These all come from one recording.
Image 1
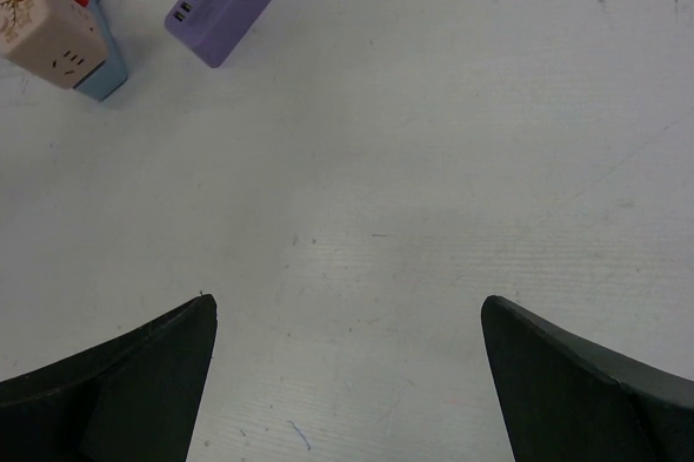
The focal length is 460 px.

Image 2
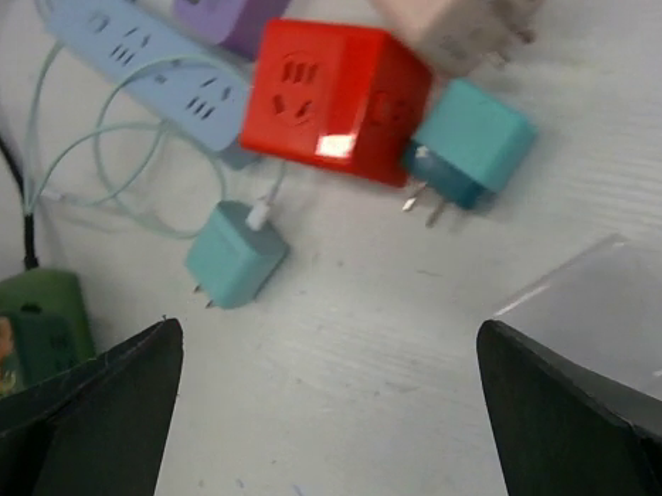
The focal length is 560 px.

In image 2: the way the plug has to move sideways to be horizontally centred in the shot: left.
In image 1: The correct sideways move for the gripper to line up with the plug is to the left.
